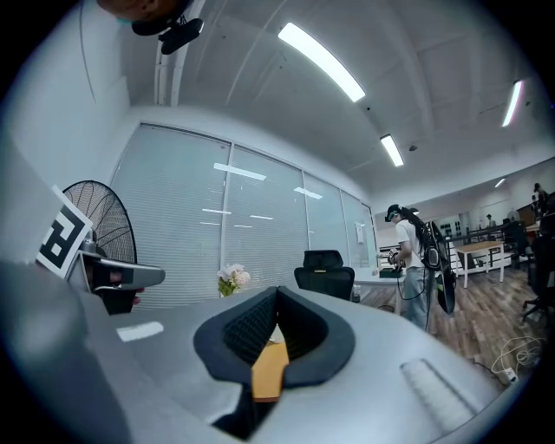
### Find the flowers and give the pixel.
(230, 278)

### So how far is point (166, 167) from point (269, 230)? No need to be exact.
122 centimeters.

